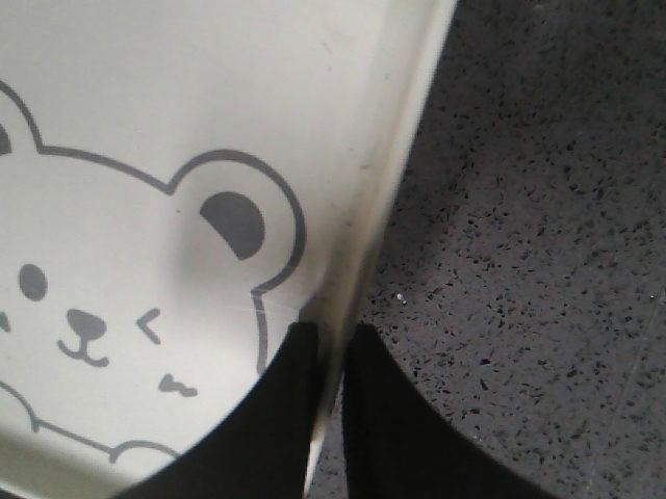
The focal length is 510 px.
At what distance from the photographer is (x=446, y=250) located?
188mm

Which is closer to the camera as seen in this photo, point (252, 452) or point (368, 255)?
point (252, 452)

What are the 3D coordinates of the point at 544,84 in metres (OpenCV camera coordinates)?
(0.076, -0.052, 0.183)

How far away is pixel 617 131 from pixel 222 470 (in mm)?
177

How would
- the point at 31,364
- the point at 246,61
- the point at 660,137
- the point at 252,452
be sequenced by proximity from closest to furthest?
1. the point at 252,452
2. the point at 246,61
3. the point at 31,364
4. the point at 660,137

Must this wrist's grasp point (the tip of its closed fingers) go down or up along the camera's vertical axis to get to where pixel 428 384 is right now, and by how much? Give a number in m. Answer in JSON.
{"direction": "down", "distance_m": 0.027}

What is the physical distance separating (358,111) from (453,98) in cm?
8.2

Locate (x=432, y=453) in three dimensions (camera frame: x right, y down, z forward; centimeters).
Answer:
(1.3, 2.9, 6.8)

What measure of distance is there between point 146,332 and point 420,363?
10.6cm

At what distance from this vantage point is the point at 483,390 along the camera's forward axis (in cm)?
18.9

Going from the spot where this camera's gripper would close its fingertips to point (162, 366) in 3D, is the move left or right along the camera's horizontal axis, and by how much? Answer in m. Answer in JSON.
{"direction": "left", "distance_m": 0.041}

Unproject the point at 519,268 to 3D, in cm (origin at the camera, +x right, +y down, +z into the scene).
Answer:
(6.8, 1.3, 18.6)

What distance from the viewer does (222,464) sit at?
0.064 m

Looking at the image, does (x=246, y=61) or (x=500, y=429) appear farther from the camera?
(x=500, y=429)

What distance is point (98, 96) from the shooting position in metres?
0.119

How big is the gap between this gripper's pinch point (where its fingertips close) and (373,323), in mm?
75

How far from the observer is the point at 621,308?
183 millimetres

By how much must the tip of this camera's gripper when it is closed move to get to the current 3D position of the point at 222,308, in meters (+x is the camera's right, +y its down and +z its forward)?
(-0.026, -0.012, 0.001)

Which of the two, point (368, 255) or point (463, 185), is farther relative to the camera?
point (463, 185)

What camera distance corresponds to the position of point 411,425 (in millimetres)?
75

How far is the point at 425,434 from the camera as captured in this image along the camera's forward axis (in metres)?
0.073

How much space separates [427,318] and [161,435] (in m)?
0.100

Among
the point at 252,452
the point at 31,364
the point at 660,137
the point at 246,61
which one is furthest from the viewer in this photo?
the point at 660,137

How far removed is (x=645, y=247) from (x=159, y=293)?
0.163 metres

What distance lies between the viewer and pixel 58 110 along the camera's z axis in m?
0.121

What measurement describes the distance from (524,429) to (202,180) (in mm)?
149

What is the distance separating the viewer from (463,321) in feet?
0.619
